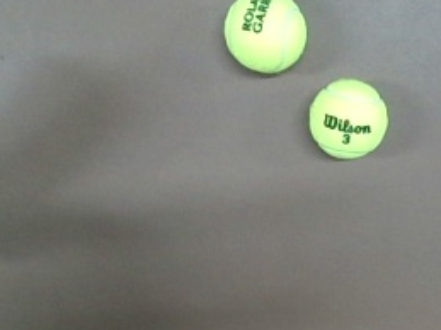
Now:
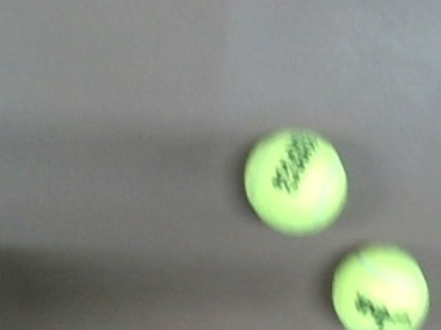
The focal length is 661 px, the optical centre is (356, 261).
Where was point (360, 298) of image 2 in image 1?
[327, 117]
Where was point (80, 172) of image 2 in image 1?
[100, 54]
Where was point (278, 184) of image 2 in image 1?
[247, 28]
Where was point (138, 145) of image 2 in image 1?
[142, 25]
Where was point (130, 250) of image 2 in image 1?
[147, 114]
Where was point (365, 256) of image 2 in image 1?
[329, 85]
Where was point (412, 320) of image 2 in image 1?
[374, 131]
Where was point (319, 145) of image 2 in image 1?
out of view
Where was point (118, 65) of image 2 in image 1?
out of view
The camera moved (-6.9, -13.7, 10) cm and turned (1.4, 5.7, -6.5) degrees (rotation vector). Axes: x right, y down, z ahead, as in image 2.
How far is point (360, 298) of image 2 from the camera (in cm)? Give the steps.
Same point in image 1: (327, 117)
Lens distortion: small
With the camera's turn undone = (327, 117) rotated by (-1.4, -5.7, 6.5) degrees = (277, 127)
Shift in y = 127 − 298 = -171 px
Pixels from centre = 127 − 261 = -134 px
Depth = (focal length × move down − pixels from centre × move ahead) ÷ shift = (661 × (-13.7) − (-134) × 10) ÷ (-171) = (-9055.7 − (-1340)) ÷ (-171) = -7715.7 ÷ (-171) = 45.1 cm
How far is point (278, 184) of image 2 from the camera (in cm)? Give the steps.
Same point in image 1: (247, 28)
Lens distortion: small
With the camera's turn undone = (247, 28) rotated by (-1.4, -5.7, 6.5) degrees = (206, 27)
Shift in y = 27 − 184 = -157 px
Pixels from centre = 27 − 261 = -234 px
Depth = (focal length × move down − pixels from centre × move ahead) ÷ shift = (661 × (-13.7) − (-234) × 10) ÷ (-157) = (-9055.7 − (-2340)) ÷ (-157) = -6715.7 ÷ (-157) = 42.8 cm
